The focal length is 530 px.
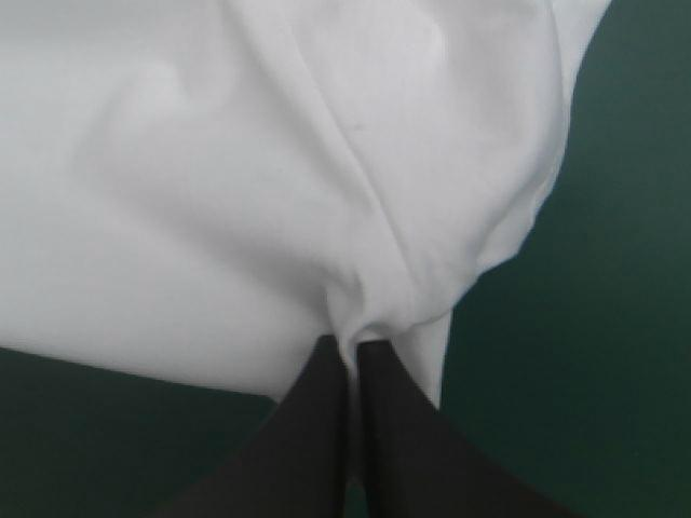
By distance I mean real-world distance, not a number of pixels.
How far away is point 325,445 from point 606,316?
0.416ft

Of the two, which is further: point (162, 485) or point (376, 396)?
point (162, 485)

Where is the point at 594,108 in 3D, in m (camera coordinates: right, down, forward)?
(0.071, -0.036, 0.153)

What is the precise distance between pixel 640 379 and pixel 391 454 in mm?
136

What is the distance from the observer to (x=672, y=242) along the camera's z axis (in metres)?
0.160

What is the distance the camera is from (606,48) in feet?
0.485

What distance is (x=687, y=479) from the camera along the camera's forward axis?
182 mm

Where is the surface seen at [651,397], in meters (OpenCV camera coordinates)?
(0.100, 0.053, 0.176)

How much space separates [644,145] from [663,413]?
9.0 cm

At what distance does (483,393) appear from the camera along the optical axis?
0.607ft

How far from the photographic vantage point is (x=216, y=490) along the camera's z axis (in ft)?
0.211

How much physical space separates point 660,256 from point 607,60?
0.060 m

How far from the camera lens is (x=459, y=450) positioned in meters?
0.075

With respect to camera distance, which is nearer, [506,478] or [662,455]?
[506,478]

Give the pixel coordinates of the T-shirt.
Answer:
(271, 183)

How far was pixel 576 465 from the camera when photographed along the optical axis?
18.7 cm

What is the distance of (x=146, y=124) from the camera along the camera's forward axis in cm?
13.9

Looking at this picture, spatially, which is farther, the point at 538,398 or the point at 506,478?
the point at 538,398
